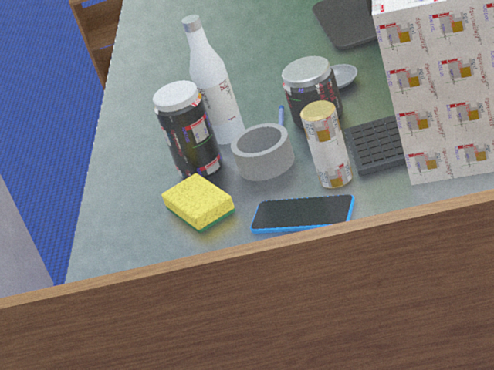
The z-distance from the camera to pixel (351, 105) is 6 feet.
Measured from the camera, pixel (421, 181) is 5 feet away.
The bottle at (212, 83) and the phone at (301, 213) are 1 foot apart.
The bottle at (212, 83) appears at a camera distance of 6 feet.
